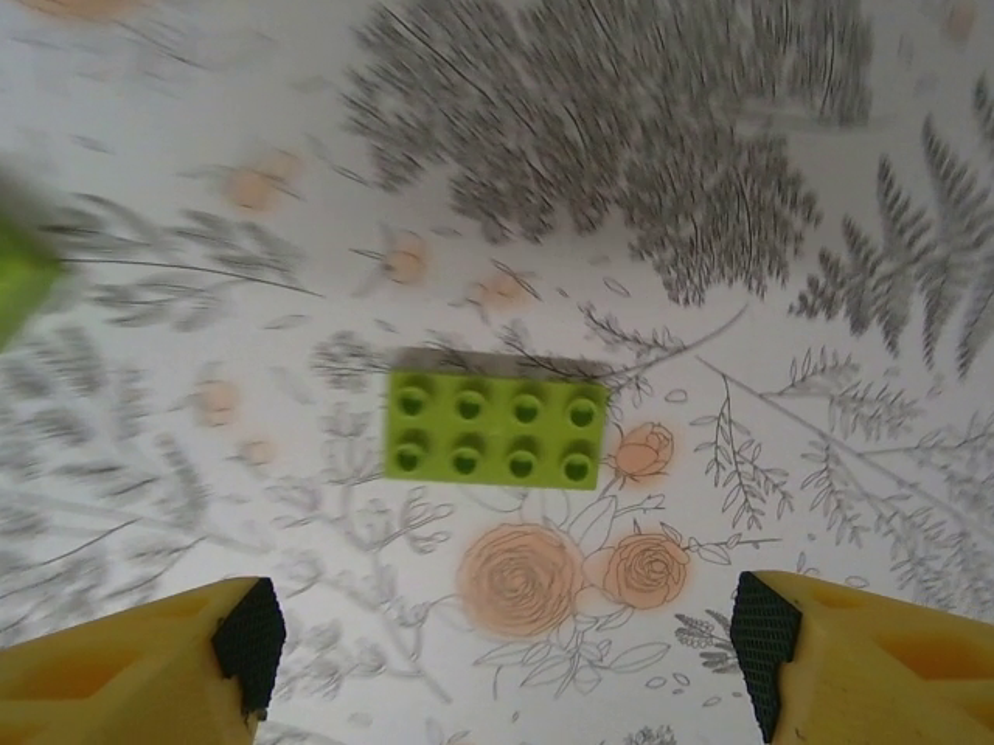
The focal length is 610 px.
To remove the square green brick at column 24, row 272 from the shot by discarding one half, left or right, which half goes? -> left
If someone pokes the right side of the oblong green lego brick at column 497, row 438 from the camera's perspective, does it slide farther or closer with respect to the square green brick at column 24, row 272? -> closer
